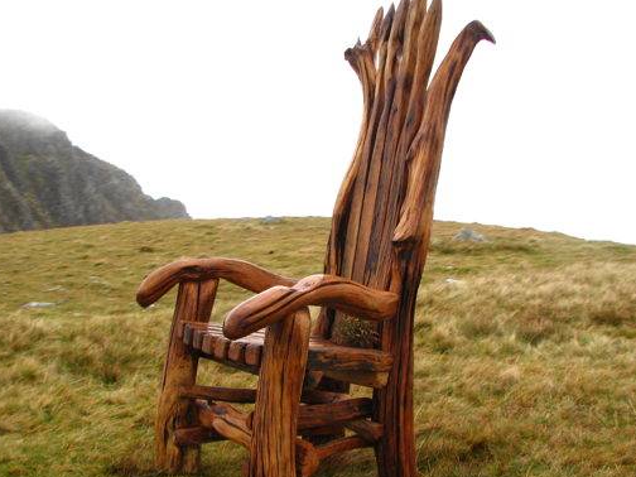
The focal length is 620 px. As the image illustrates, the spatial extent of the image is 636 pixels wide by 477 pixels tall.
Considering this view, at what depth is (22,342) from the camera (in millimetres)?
5739

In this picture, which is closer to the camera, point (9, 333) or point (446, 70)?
point (446, 70)

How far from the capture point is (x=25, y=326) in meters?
6.21

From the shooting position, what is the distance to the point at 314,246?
1839 cm

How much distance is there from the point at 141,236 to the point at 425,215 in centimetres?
1967

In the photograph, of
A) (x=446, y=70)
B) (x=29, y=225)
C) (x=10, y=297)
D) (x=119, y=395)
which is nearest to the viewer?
(x=446, y=70)

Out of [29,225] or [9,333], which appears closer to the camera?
[9,333]

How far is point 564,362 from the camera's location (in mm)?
5488

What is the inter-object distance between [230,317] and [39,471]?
159 cm

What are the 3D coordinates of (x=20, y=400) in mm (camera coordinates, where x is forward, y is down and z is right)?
(4227, 1128, -2067)

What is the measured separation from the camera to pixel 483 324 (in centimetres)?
701

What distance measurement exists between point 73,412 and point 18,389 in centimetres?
64

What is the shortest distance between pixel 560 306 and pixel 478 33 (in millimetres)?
5438

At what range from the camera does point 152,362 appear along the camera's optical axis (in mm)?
5643

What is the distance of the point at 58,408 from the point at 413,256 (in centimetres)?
277

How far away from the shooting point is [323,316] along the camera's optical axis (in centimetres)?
368

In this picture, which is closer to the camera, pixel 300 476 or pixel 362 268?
pixel 300 476

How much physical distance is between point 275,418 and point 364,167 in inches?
67.1

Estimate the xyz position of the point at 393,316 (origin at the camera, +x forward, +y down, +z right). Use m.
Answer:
(3.01, 0.38, 0.37)

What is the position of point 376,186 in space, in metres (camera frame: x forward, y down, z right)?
(3.56, -0.30, 0.34)

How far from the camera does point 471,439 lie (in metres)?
3.66

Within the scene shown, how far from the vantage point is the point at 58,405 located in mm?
4252

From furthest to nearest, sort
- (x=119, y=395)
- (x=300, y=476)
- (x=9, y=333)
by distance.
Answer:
(x=9, y=333) > (x=119, y=395) > (x=300, y=476)
